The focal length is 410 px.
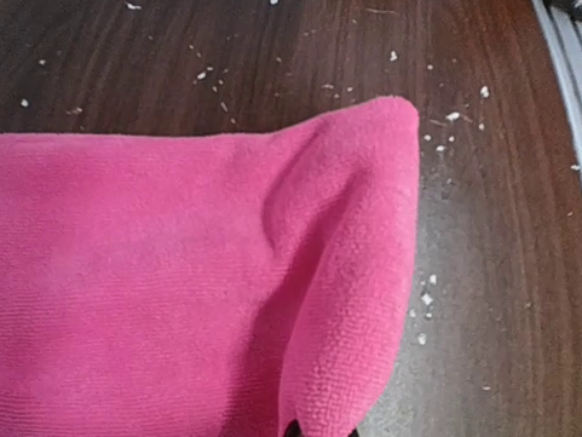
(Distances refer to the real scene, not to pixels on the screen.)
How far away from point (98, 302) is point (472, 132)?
6.71 inches

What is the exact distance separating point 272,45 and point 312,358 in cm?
13.7

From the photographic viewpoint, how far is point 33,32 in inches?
5.89

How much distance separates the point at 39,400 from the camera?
0.318 ft

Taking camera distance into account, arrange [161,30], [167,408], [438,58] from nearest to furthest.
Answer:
1. [167,408]
2. [161,30]
3. [438,58]

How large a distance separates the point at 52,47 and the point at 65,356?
0.130 meters

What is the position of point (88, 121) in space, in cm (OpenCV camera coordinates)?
(-7.8, -3.7, 14.1)

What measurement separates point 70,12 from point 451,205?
194 millimetres

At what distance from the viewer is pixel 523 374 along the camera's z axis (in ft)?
0.460

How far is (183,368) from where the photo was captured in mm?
108

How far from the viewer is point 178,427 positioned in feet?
0.336

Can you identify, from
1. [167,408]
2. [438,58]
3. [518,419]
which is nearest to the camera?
[167,408]

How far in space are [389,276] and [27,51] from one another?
6.87 inches

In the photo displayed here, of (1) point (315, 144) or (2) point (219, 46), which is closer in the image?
(1) point (315, 144)

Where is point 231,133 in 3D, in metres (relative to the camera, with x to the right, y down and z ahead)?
(-0.022, -0.032, 0.150)

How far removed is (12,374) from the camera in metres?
0.098

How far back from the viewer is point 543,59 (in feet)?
0.709

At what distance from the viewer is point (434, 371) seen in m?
0.134

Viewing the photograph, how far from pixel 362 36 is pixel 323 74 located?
36 mm

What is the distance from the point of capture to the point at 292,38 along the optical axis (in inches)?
6.83

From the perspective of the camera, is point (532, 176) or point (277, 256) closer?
point (277, 256)

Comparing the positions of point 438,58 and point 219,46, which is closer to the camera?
point 219,46

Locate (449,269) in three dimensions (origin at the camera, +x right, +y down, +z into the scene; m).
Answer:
(0.062, 0.020, 0.149)
